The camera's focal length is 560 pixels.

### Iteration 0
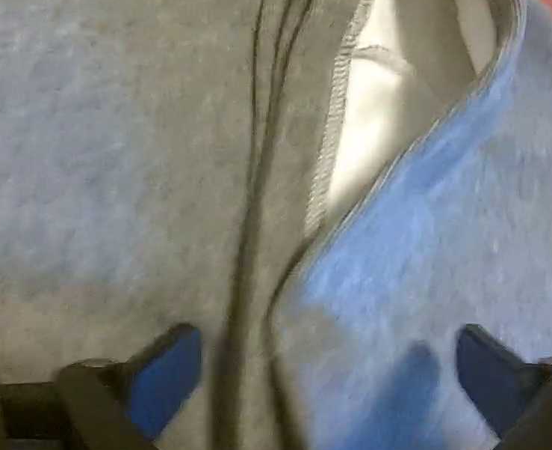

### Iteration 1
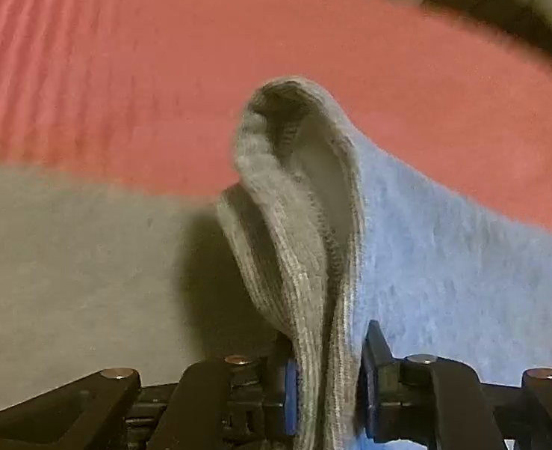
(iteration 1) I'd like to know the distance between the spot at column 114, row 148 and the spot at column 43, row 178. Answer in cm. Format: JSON {"answer_cm": 6.3}
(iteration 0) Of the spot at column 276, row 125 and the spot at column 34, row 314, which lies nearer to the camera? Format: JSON {"answer": "spot at column 34, row 314"}
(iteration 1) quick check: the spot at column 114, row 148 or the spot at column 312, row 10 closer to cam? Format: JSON {"answer": "spot at column 114, row 148"}
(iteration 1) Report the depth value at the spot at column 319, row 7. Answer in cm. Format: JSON {"answer_cm": 42.7}
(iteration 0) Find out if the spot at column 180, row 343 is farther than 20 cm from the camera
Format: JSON {"answer": false}
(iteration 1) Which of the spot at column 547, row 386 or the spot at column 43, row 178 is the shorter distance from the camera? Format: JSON {"answer": "spot at column 547, row 386"}
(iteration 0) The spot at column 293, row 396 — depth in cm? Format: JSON {"answer_cm": 12.8}
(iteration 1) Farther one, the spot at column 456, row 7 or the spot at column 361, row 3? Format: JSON {"answer": "spot at column 456, row 7"}
